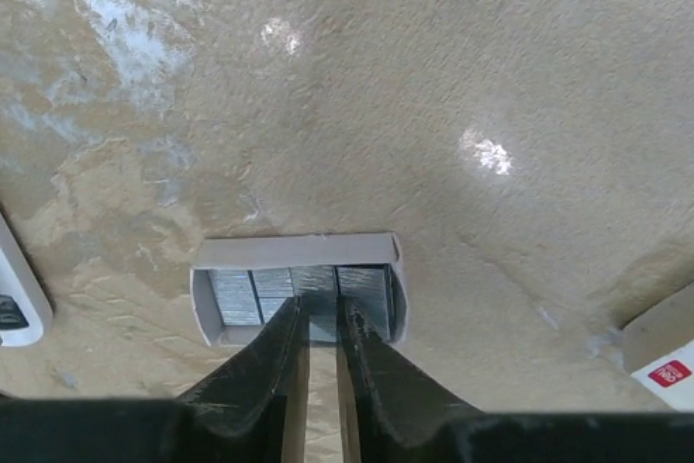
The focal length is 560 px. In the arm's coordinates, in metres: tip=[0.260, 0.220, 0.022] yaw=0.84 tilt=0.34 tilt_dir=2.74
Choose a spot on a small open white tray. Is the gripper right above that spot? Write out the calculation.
Small open white tray: pixel (297, 255)
Where the gripper would land: (324, 292)
Error right in the picture ≈ -0.007 m
Error up in the picture ≈ 0.011 m
Picture right, in the arm's axes = (cos(yaw), sin(yaw)) = (cos(0.84), sin(0.84)) = (0.667, 0.745)
Picture up, in the arm's axes = (-sin(yaw), cos(yaw)) = (-0.745, 0.667)
Move = error right × picture right + error up × picture up = -0.007 × (0.667, 0.745) + 0.011 × (-0.745, 0.667) = (-0.013, 0.002) m
New position = tip + move = (0.260, 0.220) + (-0.013, 0.002) = (0.247, 0.222) m
Length of the move = √((-0.013)² + 0.002²) = 0.013 m
Lined up (within 0.02 m)? 0.013 < 0.02, so yes
